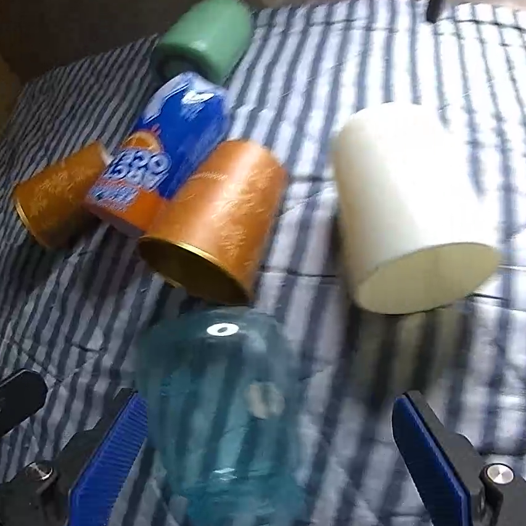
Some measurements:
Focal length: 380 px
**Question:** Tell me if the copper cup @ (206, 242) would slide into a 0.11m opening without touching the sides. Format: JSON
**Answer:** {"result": true}

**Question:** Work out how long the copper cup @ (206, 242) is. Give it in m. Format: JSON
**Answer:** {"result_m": 0.103}

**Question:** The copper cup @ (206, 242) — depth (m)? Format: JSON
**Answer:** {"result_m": 0.189}

